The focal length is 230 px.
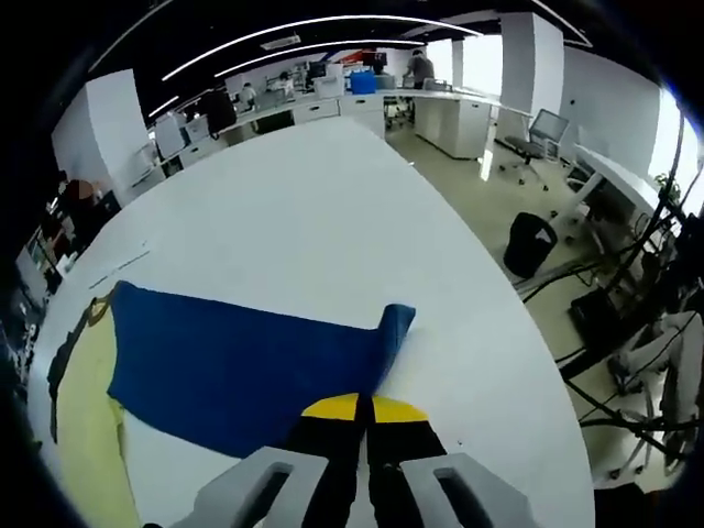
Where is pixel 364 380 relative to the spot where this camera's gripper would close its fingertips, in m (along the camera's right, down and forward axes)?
(-0.009, 0.000, 0.001)

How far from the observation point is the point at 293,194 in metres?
0.296

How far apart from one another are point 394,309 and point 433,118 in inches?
119.27

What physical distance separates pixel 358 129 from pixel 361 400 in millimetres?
629

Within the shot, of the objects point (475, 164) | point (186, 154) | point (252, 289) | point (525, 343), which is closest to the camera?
point (525, 343)

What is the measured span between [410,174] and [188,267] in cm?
32.3

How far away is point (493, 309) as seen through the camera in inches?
6.10

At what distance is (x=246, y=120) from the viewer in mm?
1555

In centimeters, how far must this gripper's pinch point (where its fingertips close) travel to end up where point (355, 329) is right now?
4.2

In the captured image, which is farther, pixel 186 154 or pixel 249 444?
pixel 186 154

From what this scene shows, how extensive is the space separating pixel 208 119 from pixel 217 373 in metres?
2.368

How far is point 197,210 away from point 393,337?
0.403 metres

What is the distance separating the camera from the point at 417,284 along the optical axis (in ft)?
0.580

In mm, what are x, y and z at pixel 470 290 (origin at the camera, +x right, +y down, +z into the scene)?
(85, 4, 168)

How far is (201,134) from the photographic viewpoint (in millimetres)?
1449

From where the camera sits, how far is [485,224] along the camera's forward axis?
141.1 centimetres

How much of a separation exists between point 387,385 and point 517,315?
0.112 m

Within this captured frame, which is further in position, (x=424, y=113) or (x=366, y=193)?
(x=424, y=113)

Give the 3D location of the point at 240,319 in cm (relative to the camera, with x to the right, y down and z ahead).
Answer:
(-9.8, 2.7, 17.0)

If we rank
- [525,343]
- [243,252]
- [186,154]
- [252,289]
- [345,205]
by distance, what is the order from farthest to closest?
[186,154] > [345,205] > [243,252] > [252,289] > [525,343]

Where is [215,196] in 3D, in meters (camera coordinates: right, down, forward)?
(-0.275, -0.170, 0.351)

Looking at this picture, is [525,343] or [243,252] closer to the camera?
[525,343]

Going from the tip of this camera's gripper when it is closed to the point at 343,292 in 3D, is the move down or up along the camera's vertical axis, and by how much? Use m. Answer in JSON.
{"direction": "up", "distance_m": 0.051}

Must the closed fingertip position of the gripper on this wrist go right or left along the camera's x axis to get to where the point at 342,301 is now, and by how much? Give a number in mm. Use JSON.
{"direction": "left", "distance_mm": 25}

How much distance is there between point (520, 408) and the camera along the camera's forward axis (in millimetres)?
106

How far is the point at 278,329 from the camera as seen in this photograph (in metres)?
0.162

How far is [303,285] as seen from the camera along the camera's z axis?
0.187 metres
